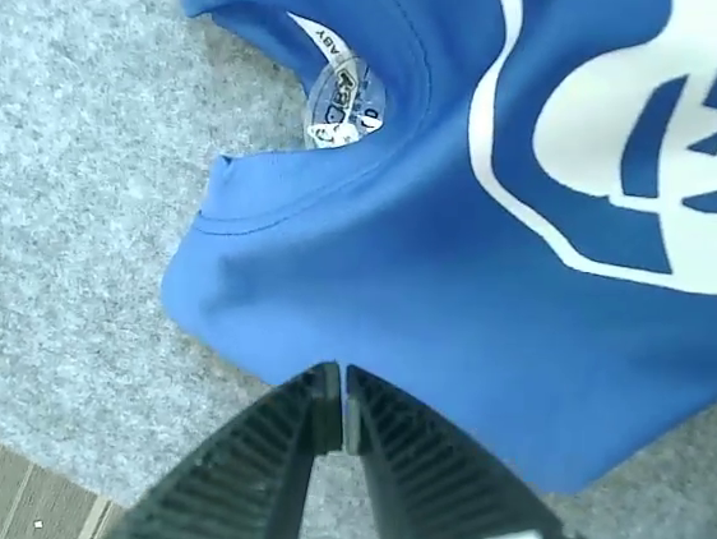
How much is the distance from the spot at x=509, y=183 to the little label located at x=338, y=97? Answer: 6.3 centimetres.
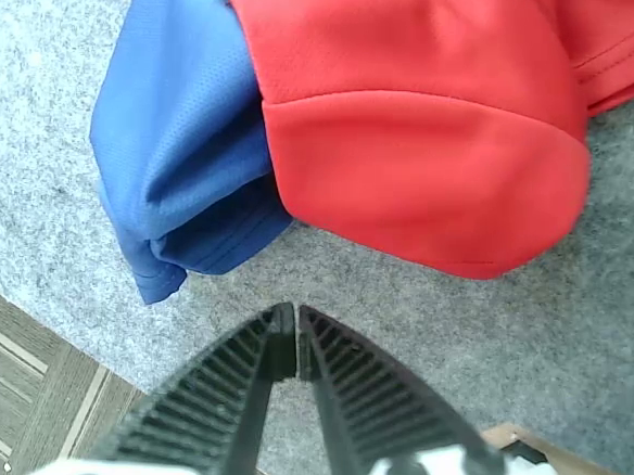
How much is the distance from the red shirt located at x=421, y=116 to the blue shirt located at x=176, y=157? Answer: 7.3 centimetres.
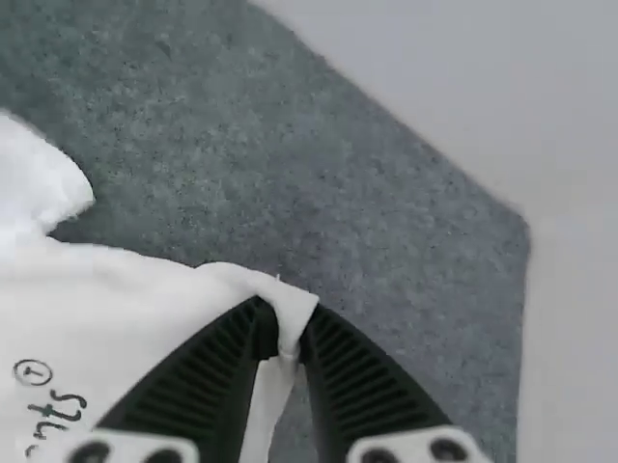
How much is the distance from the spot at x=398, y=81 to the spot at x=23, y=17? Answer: 31.2 centimetres.
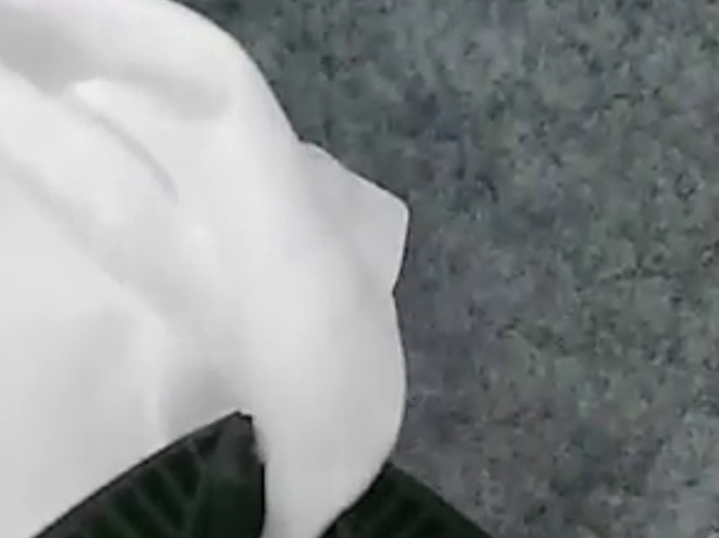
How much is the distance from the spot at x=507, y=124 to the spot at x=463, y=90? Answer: 1.0 centimetres.
